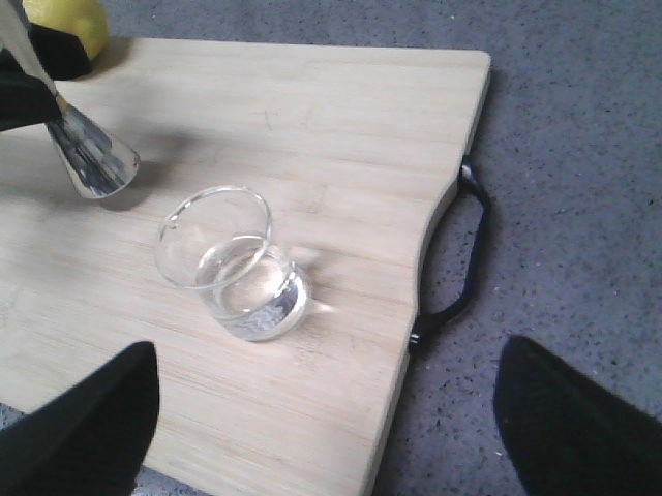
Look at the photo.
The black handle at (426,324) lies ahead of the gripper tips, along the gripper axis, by 9.8 centimetres.
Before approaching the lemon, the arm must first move 17.7 centimetres left and 8.9 centimetres up.
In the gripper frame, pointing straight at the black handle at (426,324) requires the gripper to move down.
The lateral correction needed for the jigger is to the left.
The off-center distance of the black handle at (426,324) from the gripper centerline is 4.2 centimetres right.
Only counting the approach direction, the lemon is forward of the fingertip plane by 29.7 centimetres.
